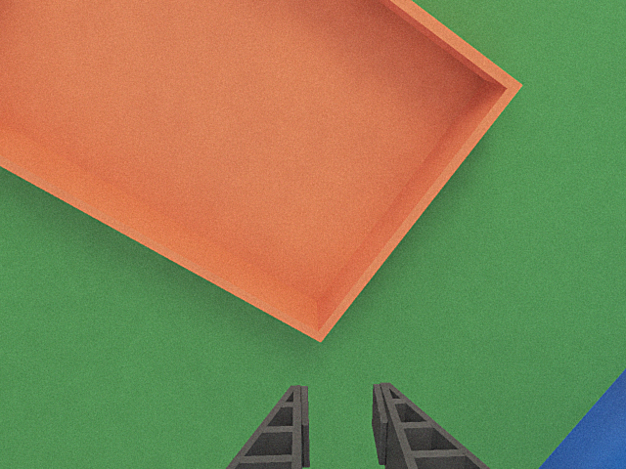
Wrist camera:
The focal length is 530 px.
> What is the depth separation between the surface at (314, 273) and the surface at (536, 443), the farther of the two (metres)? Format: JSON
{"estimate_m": 0.053}
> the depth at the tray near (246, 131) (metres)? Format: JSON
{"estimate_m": 0.258}
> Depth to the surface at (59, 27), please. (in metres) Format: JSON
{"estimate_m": 0.239}
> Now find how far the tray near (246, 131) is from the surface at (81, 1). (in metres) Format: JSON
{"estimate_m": 0.090}
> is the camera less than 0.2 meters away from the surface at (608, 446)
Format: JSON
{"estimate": false}
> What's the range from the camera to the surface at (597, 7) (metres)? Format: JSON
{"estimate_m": 0.242}
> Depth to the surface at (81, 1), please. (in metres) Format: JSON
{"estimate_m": 0.235}
